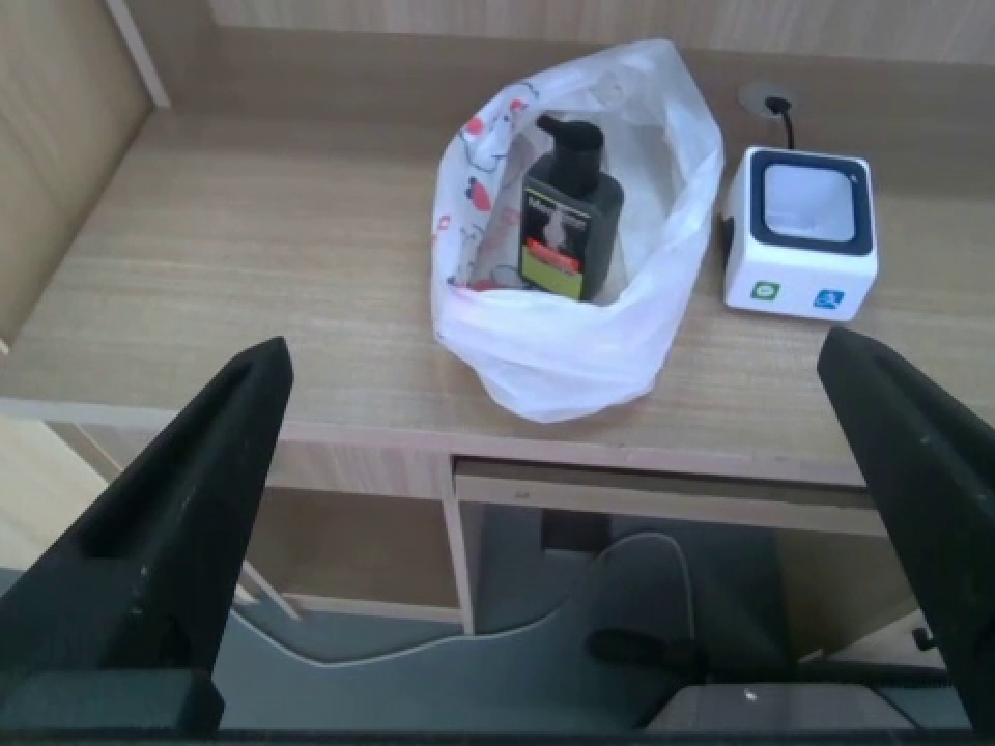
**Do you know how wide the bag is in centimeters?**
18.8

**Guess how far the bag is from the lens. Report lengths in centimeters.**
41.3

